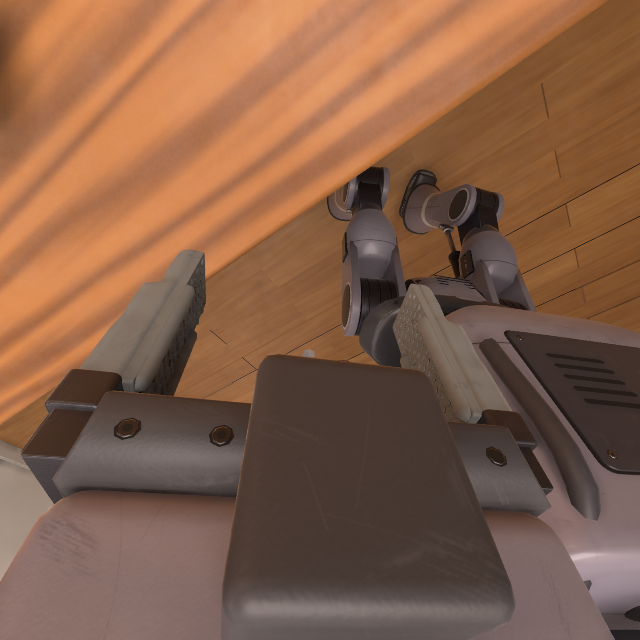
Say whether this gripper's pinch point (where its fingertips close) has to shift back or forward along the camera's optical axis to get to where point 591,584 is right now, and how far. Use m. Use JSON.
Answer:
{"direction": "forward", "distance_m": 0.041}

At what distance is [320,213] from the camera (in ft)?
4.317

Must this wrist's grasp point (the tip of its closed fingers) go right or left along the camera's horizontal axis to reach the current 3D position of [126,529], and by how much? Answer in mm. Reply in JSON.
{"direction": "left", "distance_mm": 23}

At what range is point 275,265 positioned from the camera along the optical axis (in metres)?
1.453

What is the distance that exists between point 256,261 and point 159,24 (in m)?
1.150

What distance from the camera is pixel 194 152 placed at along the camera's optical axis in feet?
1.182

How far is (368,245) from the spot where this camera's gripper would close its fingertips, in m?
0.558

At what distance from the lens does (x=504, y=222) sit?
53.75 inches

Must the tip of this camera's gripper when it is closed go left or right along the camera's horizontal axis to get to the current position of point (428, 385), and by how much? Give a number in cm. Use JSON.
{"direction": "right", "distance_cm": 2.5}

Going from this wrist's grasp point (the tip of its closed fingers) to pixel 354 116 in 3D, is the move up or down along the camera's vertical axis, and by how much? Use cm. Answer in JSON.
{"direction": "up", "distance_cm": 20.2}

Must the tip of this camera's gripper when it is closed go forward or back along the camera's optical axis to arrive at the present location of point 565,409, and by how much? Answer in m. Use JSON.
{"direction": "forward", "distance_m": 0.099}

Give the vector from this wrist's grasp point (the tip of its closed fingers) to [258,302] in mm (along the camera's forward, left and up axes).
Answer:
(1414, 291, 71)

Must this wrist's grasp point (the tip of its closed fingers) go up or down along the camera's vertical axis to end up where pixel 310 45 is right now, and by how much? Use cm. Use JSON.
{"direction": "up", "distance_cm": 24.7}

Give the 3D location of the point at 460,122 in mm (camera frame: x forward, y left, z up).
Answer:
(1136, -490, 689)

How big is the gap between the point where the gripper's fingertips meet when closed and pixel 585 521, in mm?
215

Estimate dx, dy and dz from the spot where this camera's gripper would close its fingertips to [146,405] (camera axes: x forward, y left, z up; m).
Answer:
(-0.090, 0.030, -0.031)

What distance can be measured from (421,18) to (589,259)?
164.5 centimetres

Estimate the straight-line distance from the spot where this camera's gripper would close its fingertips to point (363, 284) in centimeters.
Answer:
49.4

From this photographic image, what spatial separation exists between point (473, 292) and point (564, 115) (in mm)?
1007

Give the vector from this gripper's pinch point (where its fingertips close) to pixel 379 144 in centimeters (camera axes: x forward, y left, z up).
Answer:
(20.4, -7.2, 18.2)
